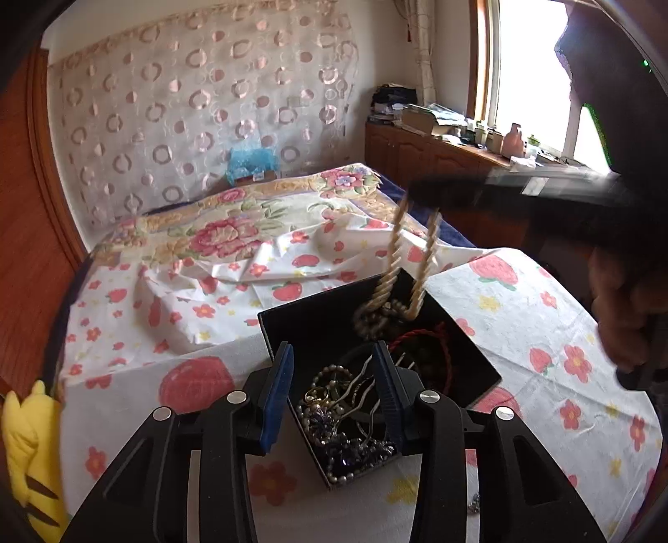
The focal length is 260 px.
Q1. Tell me how far into the scene the spot at x=226, y=178 sits, measured from the camera.
A1. 5.6 feet.

Q2. Which of these is closer to the viewer: the spot at x=334, y=454 or the spot at x=507, y=430?
A2. The spot at x=507, y=430.

Q3. Give me the depth of the spot at x=523, y=150.
A3. 3.5 feet.

Q4. Can you estimate how far the spot at x=447, y=83 is from the spot at x=182, y=147?
A4. 6.7 feet.

Q5. At what distance from the camera does the spot at x=447, y=83 appear?
A5. 4.6 feet.

Q6. What's the camera depth reading for the spot at x=182, y=147?
A6. 4.5 feet.

